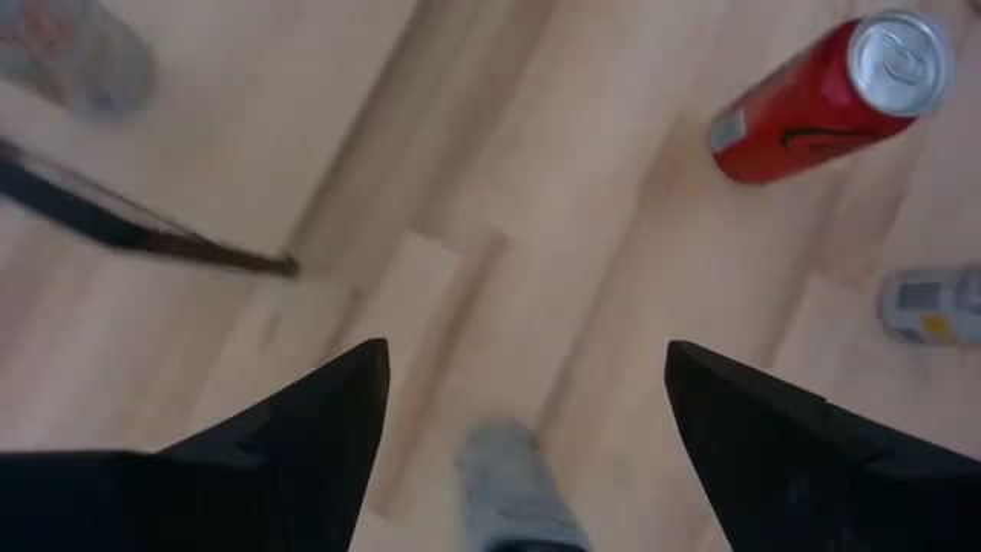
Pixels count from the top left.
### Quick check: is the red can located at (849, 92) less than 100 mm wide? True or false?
True

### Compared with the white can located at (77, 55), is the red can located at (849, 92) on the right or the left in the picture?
Right

